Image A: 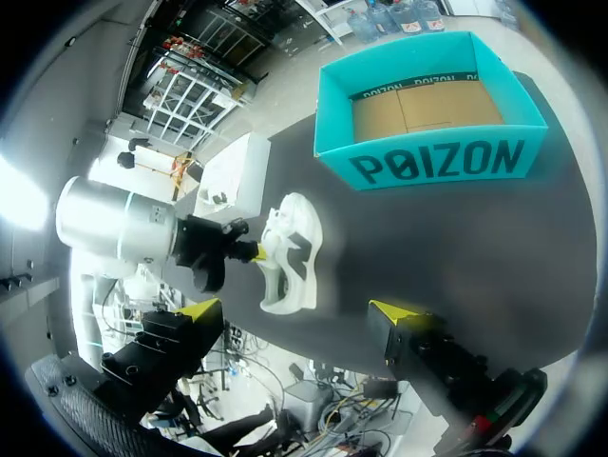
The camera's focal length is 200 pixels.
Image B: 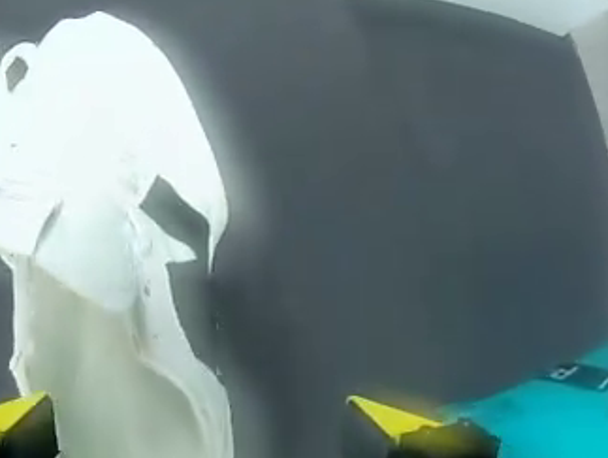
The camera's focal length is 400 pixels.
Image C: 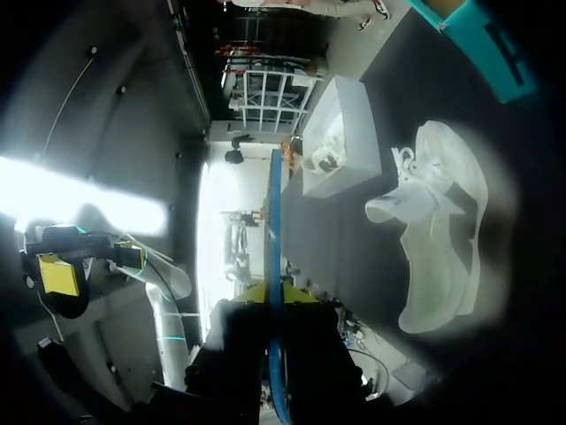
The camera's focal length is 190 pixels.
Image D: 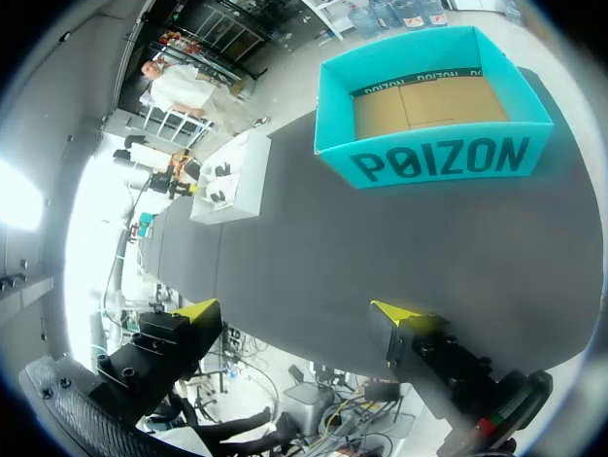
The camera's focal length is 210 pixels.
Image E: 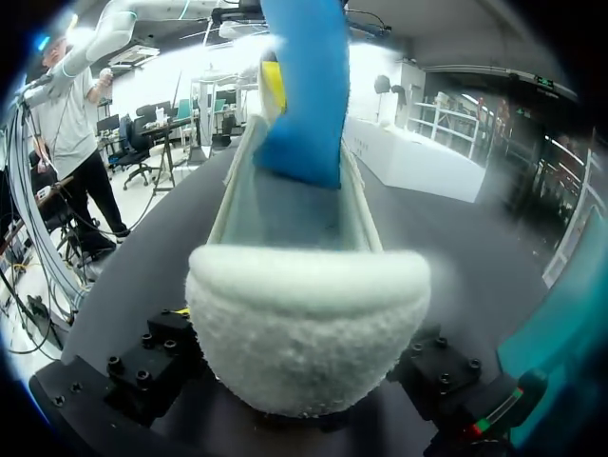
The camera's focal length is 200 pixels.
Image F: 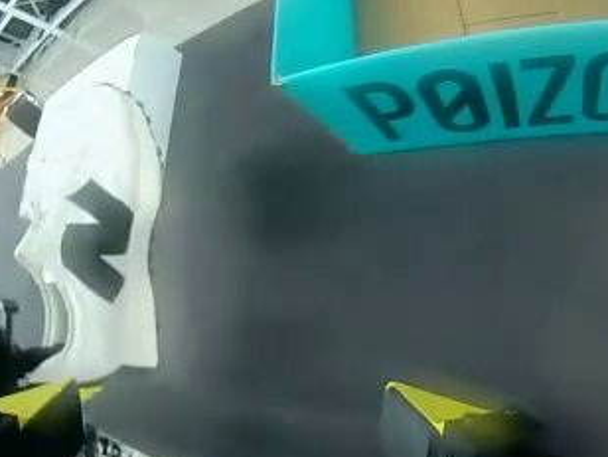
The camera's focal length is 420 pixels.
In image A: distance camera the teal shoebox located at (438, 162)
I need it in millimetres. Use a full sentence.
The range from the camera to the teal shoebox located at (438, 162) is 251 mm.
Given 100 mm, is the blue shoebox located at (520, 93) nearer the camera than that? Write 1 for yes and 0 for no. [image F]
0
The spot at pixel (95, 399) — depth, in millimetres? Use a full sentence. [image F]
The image puts the spot at pixel (95, 399) at a depth of 614 mm.
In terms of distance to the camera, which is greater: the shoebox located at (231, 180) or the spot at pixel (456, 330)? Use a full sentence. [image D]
Given the shoebox located at (231, 180) and the spot at pixel (456, 330), the farther one from the lens is the shoebox located at (231, 180).
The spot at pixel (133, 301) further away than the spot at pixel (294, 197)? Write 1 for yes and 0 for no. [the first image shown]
1
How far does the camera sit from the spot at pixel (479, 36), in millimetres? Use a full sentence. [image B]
As far as I can tell, the spot at pixel (479, 36) is 306 mm from the camera.
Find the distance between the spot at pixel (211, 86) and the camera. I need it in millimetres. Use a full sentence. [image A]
Seen from the camera, the spot at pixel (211, 86) lies at a depth of 2411 mm.
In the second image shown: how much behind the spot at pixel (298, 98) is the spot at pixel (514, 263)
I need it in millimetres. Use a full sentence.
The extra depth of the spot at pixel (514, 263) over the spot at pixel (298, 98) is 44 mm.
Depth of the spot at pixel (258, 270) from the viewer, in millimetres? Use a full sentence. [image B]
From the lens, the spot at pixel (258, 270) is about 237 mm away.
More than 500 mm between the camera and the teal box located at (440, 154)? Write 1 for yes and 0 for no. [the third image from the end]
0
